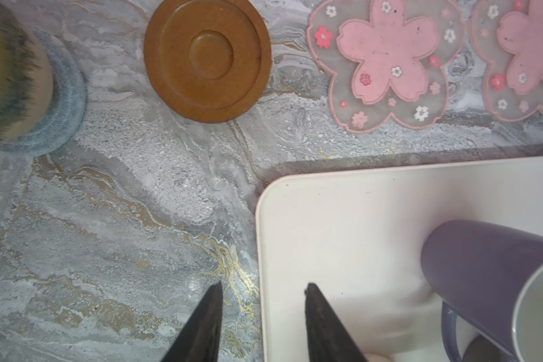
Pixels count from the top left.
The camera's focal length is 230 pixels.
how do i move the hand so it points straight at the bare brown disc @ (207, 59), left/right and up/down
1: 5 centimetres to the left / 8 centimetres up
2: 5 centimetres to the right / 8 centimetres up
3: 5 centimetres to the right / 8 centimetres down
4: 5 centimetres to the left / 8 centimetres down
1
Advance the TCP 7 centimetres along its approach direction: would it remain short of the bare brown disc @ (207, 59)?
1: No
2: Yes
2
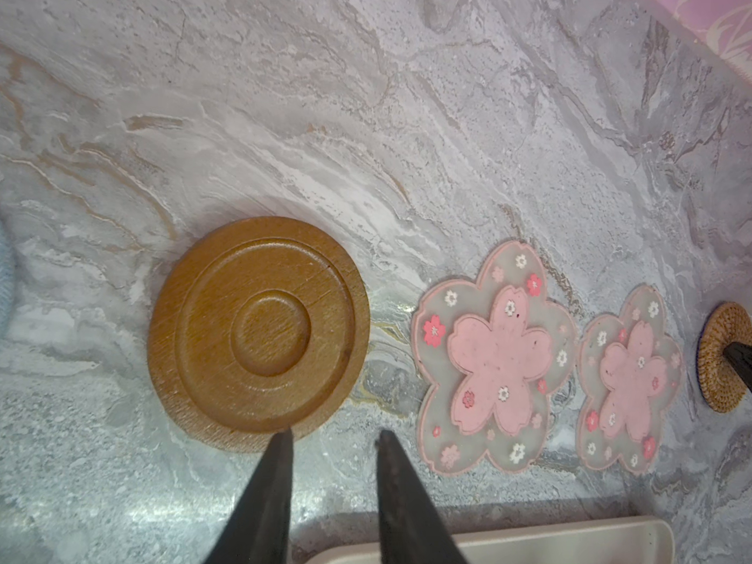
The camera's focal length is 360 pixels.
Advance the TCP 3 centimetres along its approach direction: would it remain short of the brown disc @ (258, 335)?
1: No
2: Yes
2
